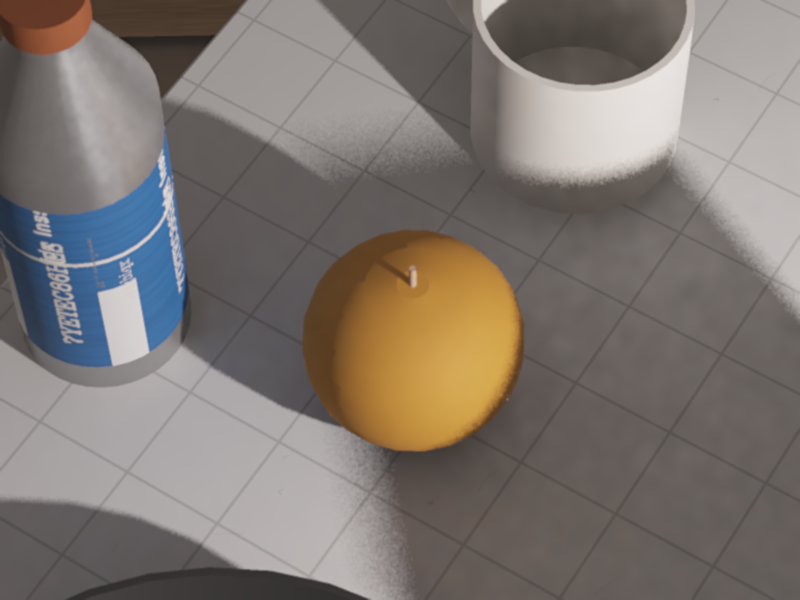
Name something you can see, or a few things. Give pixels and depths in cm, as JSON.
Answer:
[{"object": "bottle", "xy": [87, 198], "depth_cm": 84.5}]

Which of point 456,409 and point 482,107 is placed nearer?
point 456,409

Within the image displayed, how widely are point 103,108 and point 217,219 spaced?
0.543ft

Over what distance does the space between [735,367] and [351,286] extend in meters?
0.160

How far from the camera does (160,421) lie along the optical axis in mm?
939

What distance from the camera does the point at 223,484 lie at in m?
0.924

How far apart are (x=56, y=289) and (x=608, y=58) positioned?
264 mm

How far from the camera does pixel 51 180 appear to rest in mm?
835

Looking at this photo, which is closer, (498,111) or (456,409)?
(456,409)

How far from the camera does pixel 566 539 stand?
910 millimetres

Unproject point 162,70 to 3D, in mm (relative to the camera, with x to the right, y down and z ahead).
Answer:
(-199, -193, 2104)

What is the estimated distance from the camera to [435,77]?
3.365 ft

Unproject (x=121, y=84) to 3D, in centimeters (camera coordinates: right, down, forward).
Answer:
(-9.3, -7.2, 83.3)

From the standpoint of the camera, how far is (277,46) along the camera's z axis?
1.035 m

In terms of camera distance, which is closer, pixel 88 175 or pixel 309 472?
pixel 88 175

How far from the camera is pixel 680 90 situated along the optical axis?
3.152ft

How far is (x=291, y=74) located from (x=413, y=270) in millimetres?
182

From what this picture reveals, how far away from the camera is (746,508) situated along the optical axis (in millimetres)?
916
